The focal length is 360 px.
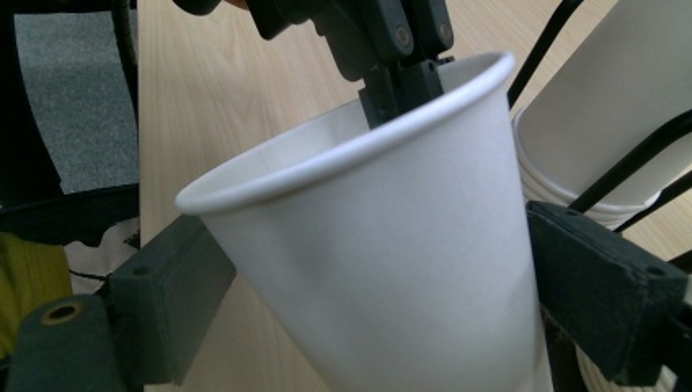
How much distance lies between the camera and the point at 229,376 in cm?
16.2

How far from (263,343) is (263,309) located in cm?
1.7

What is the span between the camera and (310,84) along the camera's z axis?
28.5cm

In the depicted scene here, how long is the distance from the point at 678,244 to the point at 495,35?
242 millimetres

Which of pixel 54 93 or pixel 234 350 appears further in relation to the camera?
pixel 54 93

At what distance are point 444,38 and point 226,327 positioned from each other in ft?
0.518

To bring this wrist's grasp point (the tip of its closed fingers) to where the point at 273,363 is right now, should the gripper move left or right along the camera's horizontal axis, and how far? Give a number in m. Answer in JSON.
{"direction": "left", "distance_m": 0.043}

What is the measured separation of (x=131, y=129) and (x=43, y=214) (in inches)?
34.60

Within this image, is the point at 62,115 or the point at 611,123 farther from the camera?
the point at 62,115

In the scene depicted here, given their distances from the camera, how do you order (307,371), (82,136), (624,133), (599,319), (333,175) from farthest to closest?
1. (82,136)
2. (307,371)
3. (624,133)
4. (599,319)
5. (333,175)

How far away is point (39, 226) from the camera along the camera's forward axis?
33.3 centimetres

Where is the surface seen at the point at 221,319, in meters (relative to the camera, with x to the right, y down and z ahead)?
(-0.061, 0.061, 0.176)

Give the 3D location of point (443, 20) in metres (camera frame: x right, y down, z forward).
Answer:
(0.030, -0.054, 0.109)

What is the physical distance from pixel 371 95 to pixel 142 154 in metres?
0.190

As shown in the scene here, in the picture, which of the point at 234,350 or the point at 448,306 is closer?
the point at 448,306

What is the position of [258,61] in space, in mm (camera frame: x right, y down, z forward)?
(-72, -113, 295)

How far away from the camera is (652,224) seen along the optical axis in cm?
23.9

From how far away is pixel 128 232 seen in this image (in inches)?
10.69

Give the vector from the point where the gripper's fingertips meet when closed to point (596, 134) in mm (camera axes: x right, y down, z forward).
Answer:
(92, -33, 28)

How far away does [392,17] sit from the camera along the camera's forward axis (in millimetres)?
88

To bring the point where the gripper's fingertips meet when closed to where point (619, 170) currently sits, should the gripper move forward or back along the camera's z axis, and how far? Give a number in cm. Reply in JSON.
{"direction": "forward", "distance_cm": 1.9}

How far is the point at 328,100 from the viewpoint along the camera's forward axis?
0.904ft

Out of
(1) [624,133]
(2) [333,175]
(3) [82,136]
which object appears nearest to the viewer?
(2) [333,175]

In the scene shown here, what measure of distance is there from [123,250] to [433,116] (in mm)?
282

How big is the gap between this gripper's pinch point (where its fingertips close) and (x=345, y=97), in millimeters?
189

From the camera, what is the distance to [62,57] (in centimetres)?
124.9

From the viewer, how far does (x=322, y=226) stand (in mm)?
48
